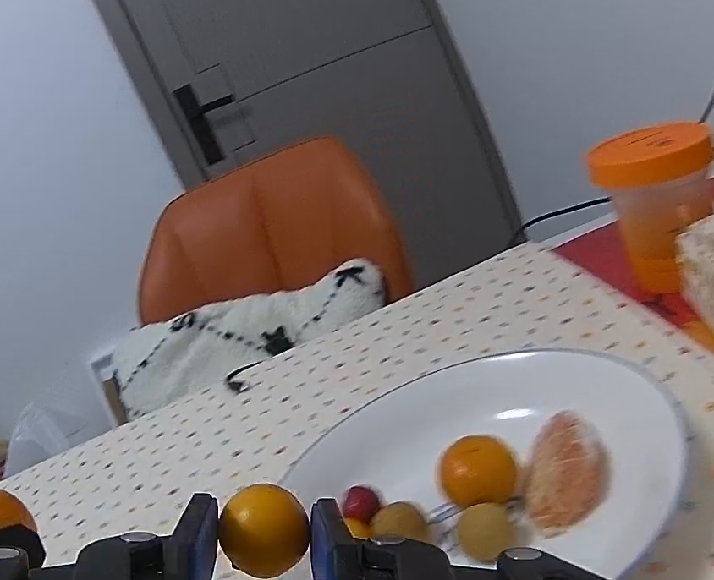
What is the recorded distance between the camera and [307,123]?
171.8 centimetres

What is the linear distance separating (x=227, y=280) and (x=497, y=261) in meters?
0.561

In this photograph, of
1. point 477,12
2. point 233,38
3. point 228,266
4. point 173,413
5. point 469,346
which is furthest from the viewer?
point 233,38

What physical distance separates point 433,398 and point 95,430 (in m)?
1.612

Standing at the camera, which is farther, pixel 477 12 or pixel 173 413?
pixel 477 12

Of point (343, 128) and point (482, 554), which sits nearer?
point (482, 554)

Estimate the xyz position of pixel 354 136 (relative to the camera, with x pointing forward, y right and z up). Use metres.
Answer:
(1.752, 0.001, 0.433)

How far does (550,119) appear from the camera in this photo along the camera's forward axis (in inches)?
56.38

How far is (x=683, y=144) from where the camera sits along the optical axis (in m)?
0.384

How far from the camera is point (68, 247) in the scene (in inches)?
65.92

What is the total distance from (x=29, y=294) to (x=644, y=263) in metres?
1.702

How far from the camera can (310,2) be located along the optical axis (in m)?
1.644

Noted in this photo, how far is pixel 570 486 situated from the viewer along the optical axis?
25.9cm

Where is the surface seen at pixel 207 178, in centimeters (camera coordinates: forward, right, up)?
(169.8, -40.4, 31.2)

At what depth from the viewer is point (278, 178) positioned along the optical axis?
3.365 feet

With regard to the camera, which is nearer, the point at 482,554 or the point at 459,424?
the point at 482,554

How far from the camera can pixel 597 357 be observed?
31.4 centimetres

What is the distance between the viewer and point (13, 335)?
169.0 cm

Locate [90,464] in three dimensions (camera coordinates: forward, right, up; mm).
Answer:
(533, -246, -160)

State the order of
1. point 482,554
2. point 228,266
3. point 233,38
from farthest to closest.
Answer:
point 233,38, point 228,266, point 482,554

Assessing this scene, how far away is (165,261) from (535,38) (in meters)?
0.933

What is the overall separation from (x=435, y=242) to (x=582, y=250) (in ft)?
4.334

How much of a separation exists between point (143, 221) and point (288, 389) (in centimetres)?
132.3
